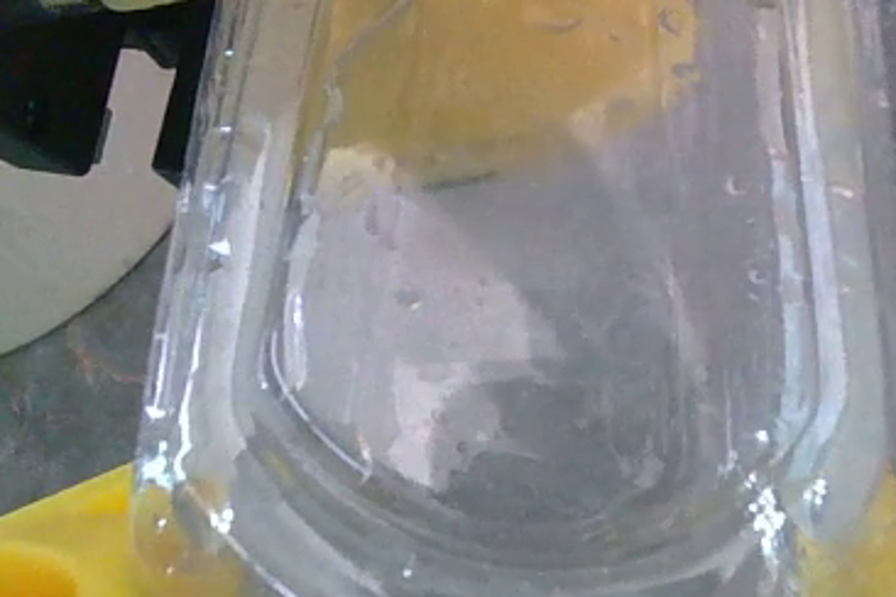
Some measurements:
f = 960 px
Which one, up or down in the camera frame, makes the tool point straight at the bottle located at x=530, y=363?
up
